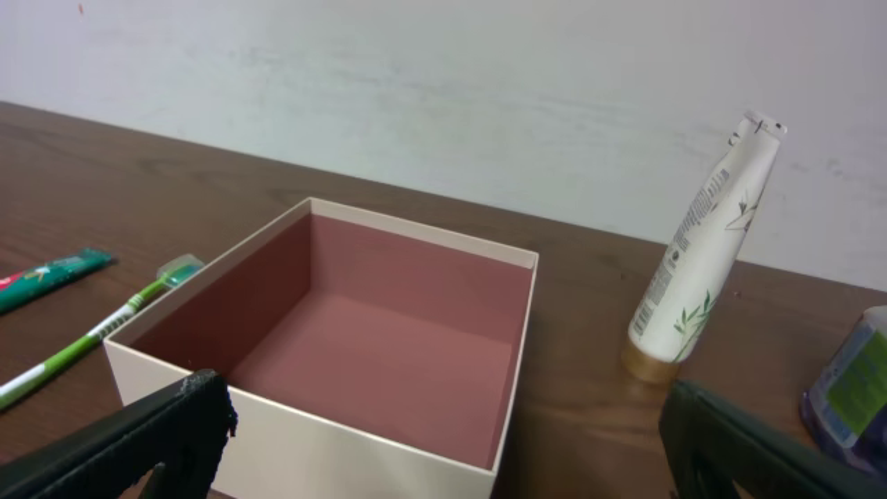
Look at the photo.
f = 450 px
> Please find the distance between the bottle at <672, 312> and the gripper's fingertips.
0.286 meters, roughly.
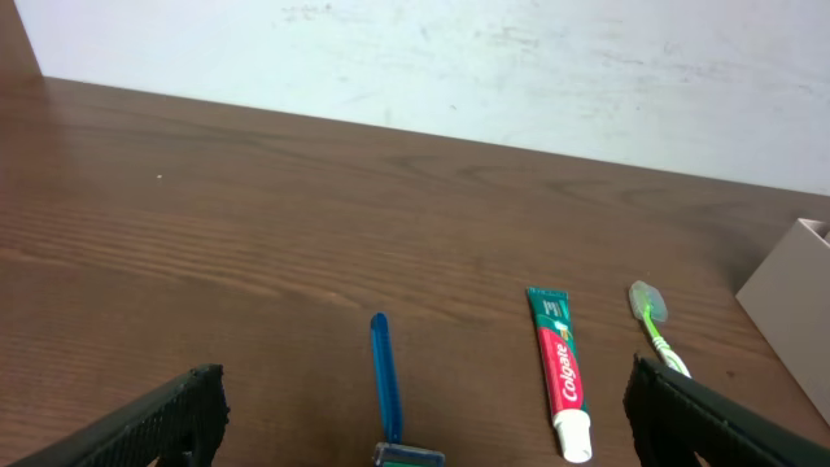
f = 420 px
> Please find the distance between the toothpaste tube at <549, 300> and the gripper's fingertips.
0.268 meters, roughly.
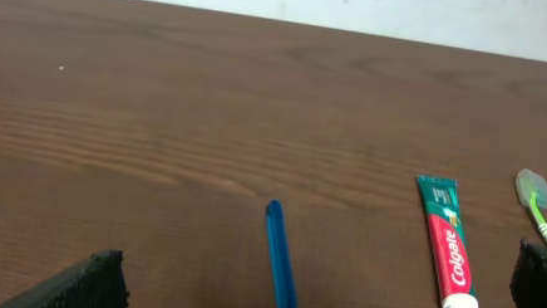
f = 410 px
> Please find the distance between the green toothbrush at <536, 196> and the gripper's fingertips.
0.319 meters, roughly.
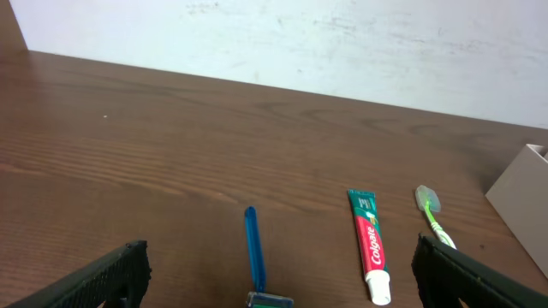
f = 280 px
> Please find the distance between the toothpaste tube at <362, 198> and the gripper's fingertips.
0.268 meters, roughly.
